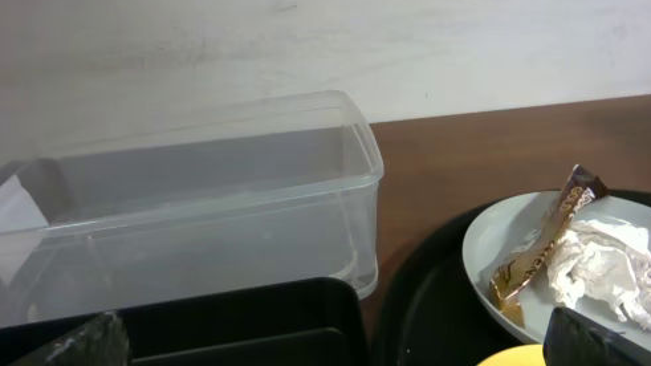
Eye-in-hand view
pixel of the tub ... (180, 207)
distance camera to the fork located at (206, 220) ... No fork visible
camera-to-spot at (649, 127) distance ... 21 inches
